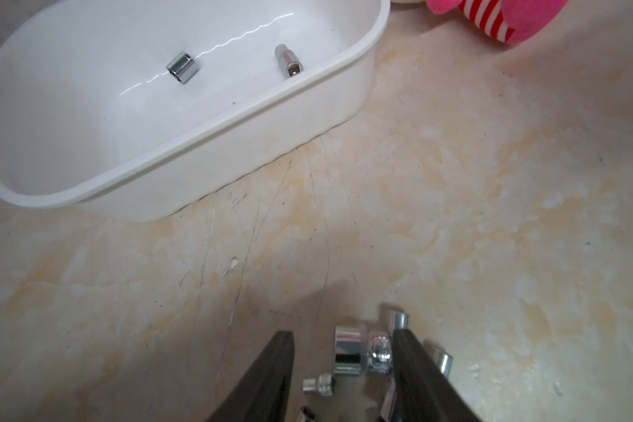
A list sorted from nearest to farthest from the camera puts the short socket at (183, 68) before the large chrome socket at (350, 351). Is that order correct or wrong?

wrong

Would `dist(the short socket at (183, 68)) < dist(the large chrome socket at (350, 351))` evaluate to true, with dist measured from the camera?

no

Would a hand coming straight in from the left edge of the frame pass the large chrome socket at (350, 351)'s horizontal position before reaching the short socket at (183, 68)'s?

no

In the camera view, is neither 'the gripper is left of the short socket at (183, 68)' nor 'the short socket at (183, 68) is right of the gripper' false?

no

